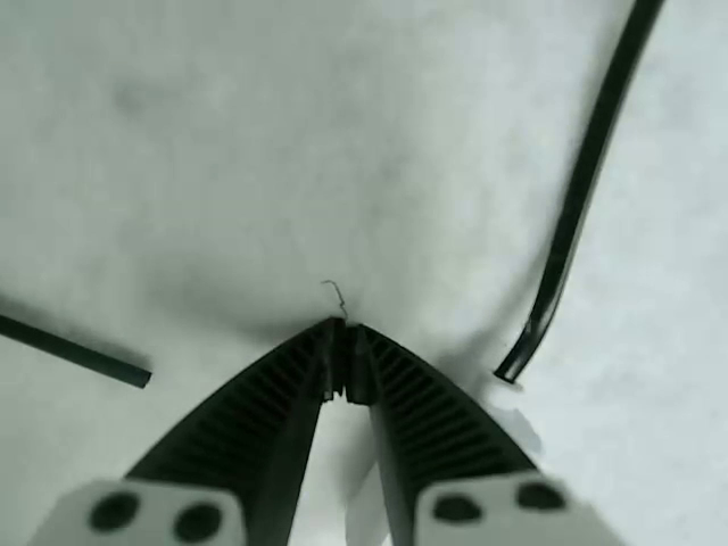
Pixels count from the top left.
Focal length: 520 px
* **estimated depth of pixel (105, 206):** 0.129 m
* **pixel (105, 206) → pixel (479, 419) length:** 0.101 m
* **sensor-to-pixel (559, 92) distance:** 0.131 m
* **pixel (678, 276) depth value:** 0.148 m
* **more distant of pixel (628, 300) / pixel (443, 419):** pixel (628, 300)
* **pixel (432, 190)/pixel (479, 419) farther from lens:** pixel (432, 190)
